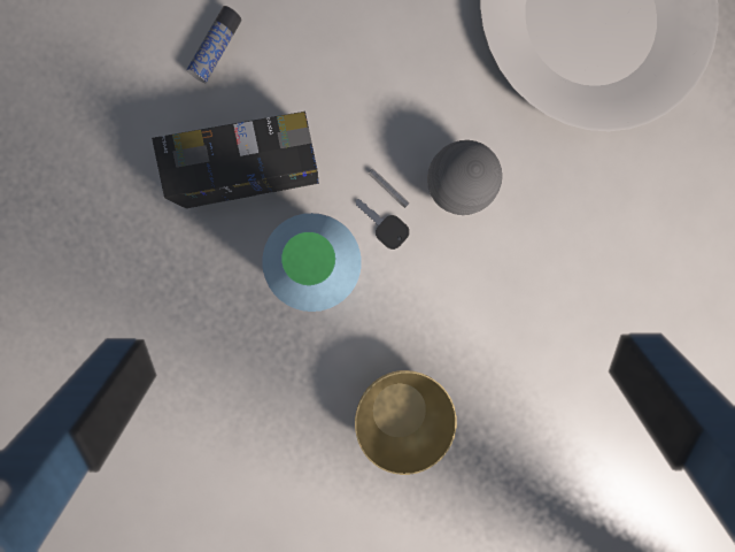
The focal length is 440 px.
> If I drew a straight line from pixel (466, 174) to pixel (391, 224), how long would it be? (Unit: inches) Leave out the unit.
3.4
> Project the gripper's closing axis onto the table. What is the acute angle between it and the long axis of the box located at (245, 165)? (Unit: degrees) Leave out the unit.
11
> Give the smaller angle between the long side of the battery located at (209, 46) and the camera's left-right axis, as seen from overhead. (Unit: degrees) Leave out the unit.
62
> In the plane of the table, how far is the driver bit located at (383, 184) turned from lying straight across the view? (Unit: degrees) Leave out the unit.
43
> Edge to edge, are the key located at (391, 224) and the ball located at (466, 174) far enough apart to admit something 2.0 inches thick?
No.
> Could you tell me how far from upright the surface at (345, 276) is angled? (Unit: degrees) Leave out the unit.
33
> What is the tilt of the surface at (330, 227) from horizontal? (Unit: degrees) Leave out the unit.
57
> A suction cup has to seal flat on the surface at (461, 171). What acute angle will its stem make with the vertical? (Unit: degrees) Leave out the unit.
22
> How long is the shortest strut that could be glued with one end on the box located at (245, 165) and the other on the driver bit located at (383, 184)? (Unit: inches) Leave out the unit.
1.8
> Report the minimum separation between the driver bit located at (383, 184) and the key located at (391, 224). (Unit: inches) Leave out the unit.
0.4
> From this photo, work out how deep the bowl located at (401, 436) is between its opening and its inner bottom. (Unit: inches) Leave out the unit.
1.4
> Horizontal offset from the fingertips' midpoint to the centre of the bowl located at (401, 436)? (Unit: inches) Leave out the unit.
4.5
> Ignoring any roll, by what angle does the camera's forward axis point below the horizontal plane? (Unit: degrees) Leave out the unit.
85
